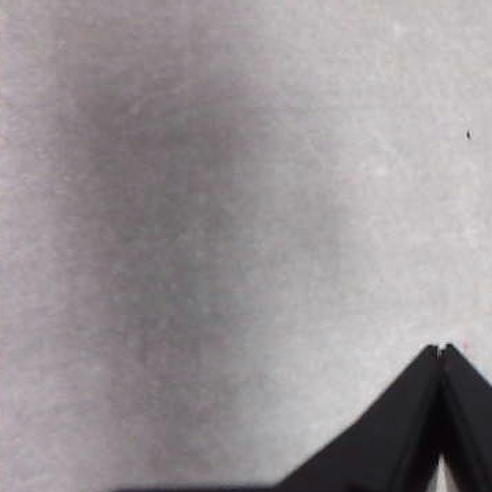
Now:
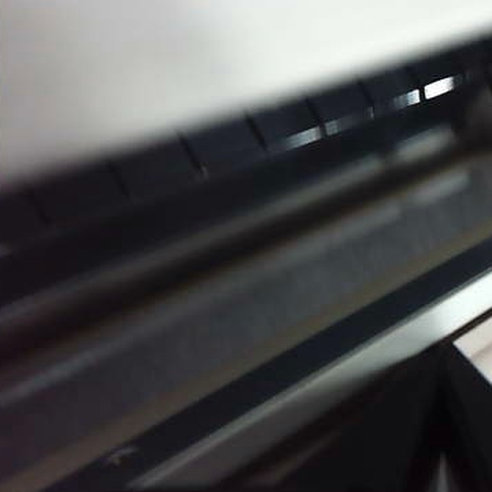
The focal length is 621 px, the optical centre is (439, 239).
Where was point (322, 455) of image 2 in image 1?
on the gripper
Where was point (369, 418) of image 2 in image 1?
on the gripper
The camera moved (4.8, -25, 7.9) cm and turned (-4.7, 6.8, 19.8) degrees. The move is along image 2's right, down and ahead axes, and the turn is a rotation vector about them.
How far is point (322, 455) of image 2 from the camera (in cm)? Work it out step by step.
In image 1: it moves with the camera, so can't triangulate
Depth ≈ 8.6 cm
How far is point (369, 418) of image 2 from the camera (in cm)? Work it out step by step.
In image 1: it moves with the camera, so can't triangulate
Depth ≈ 9.7 cm
